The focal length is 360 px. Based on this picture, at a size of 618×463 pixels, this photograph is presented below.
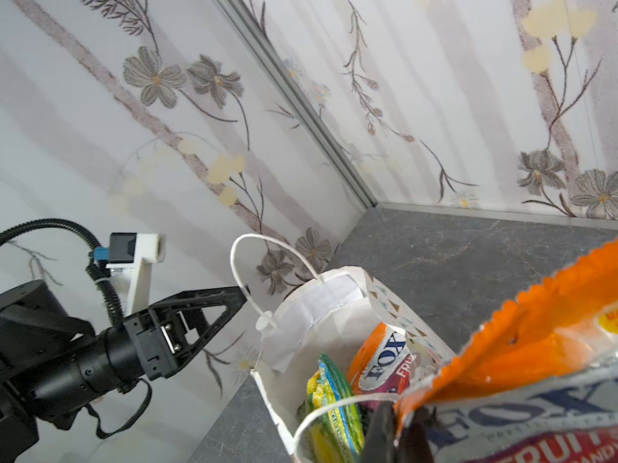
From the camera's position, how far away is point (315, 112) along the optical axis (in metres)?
0.898

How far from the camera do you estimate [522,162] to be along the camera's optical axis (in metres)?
0.576

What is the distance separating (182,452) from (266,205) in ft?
1.674

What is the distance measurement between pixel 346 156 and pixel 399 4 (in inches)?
17.17

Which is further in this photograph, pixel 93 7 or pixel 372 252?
pixel 372 252

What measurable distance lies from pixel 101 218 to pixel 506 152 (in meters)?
0.723

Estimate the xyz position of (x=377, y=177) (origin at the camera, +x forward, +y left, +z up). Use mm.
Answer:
(926, -183, 132)

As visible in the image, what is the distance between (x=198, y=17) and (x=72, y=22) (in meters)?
0.198

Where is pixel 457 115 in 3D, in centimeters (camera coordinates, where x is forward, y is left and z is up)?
(60.7, -26.9, 19.7)

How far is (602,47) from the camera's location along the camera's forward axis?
375 millimetres

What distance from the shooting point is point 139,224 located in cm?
77.0

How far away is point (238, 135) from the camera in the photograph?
840mm

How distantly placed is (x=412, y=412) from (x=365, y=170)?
0.888 metres

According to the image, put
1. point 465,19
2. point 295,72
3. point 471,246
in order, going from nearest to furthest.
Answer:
point 465,19 → point 471,246 → point 295,72

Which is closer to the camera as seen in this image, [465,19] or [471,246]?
[465,19]

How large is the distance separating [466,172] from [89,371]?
63.9 cm

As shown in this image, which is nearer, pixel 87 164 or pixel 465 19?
pixel 465 19

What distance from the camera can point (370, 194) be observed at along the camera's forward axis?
3.283 feet

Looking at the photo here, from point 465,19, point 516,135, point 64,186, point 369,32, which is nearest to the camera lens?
point 465,19

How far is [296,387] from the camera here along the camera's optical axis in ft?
1.456

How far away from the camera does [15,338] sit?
400mm

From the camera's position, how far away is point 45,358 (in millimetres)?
414

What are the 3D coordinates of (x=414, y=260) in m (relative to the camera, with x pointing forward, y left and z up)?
(0.741, -0.226, -0.057)
